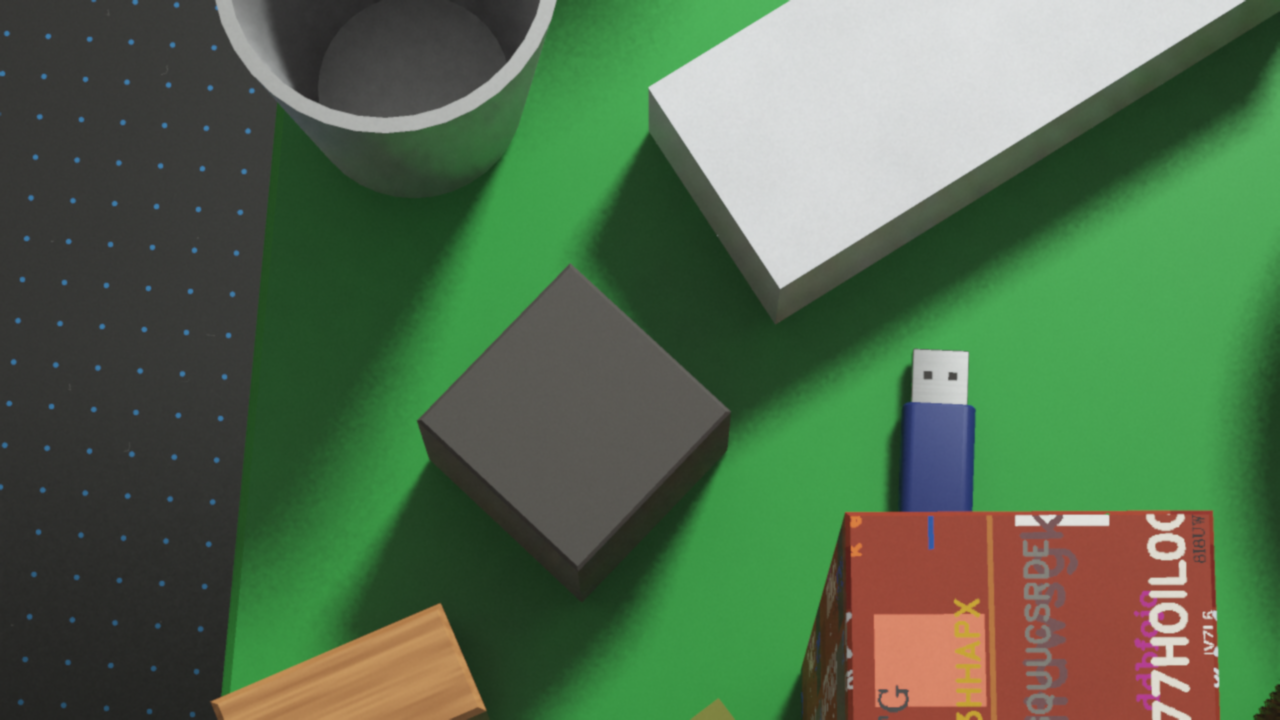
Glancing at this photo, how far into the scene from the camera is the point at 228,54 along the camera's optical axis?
166.5 centimetres

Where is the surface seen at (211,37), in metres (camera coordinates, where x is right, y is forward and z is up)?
(-0.180, 1.667, 0.136)

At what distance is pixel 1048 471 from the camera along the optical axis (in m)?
0.843

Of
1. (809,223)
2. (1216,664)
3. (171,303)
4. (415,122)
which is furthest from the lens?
(171,303)

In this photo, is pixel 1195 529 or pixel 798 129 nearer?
pixel 1195 529

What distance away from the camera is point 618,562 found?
0.836 meters

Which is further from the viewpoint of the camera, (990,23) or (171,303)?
(171,303)

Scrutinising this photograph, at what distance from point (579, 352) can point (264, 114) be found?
875 millimetres

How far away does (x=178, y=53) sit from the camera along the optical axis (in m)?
1.665

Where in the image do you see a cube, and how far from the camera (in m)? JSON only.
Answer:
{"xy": [575, 432], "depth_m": 0.800}

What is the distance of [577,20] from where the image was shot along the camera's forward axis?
864 mm

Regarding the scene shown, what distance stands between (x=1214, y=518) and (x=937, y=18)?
0.399ft

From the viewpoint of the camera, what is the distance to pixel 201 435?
1.632 meters

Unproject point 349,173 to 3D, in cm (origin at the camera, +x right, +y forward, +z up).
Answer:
(-6.2, 84.4, 4.0)

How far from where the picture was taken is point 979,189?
84.7 cm

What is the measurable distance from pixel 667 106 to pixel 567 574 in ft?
0.326

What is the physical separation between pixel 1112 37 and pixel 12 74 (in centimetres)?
91.4

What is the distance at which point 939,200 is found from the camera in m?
0.831
